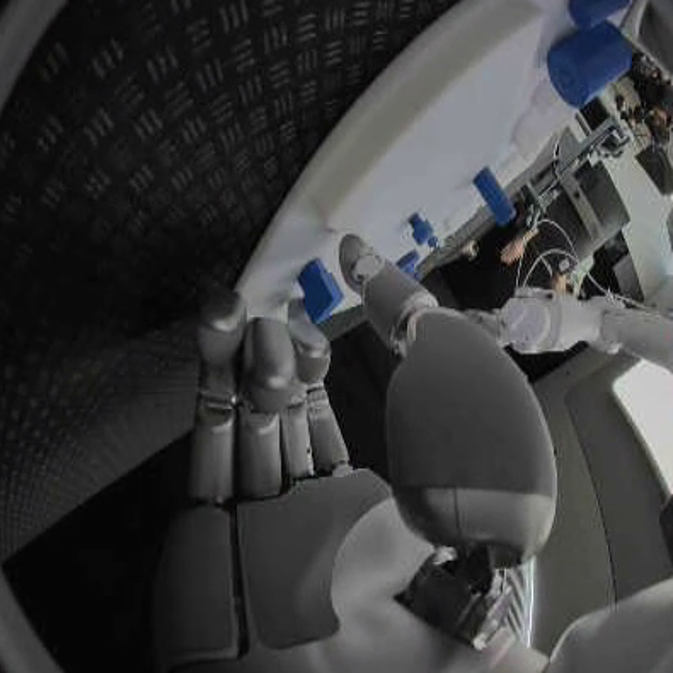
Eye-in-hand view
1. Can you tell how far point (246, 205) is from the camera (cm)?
The depth is 7.8 cm.
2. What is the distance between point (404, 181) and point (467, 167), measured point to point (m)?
Approximately 0.067 m.
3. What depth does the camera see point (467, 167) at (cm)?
Its depth is about 11.7 cm.
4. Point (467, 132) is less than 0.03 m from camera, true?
no
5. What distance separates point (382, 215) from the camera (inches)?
Around 4.2 in.
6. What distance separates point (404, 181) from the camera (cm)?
About 9.0 cm from the camera.
